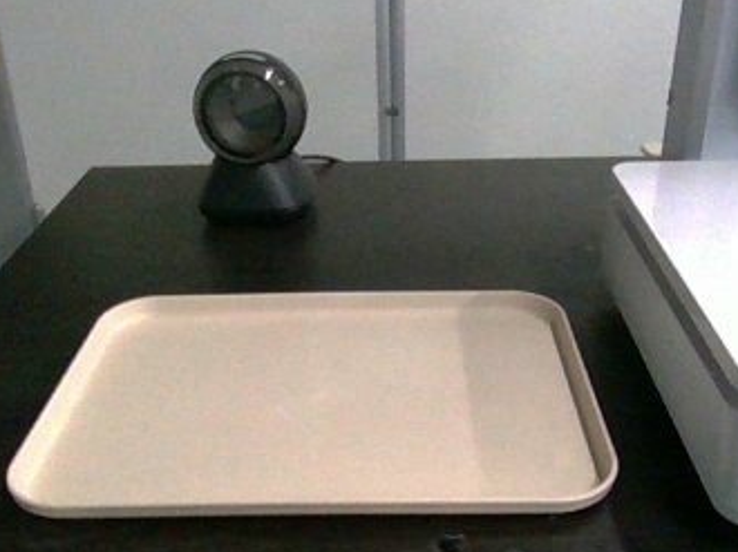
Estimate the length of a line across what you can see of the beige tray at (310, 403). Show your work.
Real size ≈ 29.8 cm
Endpoints: (47, 406), (593, 401)
Size in the image = sqrt((593 - 47)^2 + (406 - 401)^2) = 546 px
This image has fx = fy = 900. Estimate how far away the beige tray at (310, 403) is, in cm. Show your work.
Distance from the camera = focal length * real size / size in the image = 900 * 29.8 / 546 = 49.1 cm
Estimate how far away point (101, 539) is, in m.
0.417
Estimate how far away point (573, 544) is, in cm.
40.3
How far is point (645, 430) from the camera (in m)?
0.474
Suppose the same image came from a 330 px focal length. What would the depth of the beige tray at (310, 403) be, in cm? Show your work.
Distance from the camera = focal length * real size / size in the image = 330 * 29.8 / 546 = 18.0 cm
